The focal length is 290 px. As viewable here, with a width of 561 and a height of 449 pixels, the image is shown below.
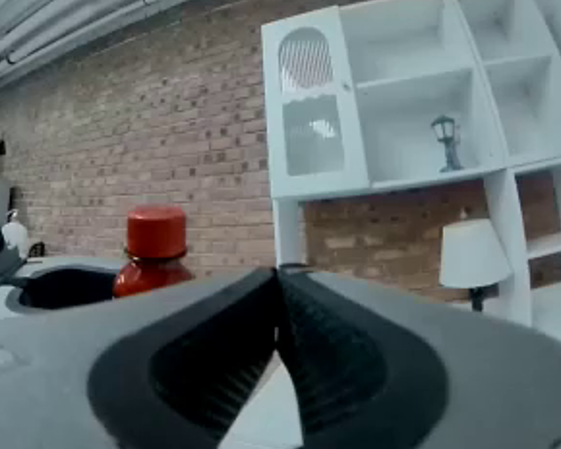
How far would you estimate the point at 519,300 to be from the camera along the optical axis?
0.759m

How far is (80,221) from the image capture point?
65.47 inches

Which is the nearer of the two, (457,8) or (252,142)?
(457,8)

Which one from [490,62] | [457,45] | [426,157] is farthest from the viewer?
[426,157]

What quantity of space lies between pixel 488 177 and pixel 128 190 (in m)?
1.675

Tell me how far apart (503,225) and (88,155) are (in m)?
2.145

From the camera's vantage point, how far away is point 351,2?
1.115m

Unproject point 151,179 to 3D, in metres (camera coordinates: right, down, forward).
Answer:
(-0.682, -0.211, 1.475)

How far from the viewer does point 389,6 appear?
0.803 m

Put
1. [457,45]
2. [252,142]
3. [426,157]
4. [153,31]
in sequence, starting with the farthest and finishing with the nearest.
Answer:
[153,31]
[252,142]
[426,157]
[457,45]

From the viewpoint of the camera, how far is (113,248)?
1.567 m

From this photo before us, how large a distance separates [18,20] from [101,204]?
2.185 m

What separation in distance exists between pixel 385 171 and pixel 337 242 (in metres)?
0.341

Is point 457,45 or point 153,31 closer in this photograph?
point 457,45

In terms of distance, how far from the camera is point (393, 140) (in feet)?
3.377

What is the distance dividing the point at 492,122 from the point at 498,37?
52.1 cm

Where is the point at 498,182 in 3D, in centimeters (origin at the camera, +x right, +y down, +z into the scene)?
(67.9, -8.3, 80.2)

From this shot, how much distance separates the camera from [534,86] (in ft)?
2.528

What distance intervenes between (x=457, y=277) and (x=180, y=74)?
158.1cm

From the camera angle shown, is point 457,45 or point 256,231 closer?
point 457,45

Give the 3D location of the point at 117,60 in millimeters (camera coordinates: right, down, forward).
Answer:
(-1148, -1037, 1607)

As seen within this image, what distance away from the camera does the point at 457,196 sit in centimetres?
103.8

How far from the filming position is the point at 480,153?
33.78 inches
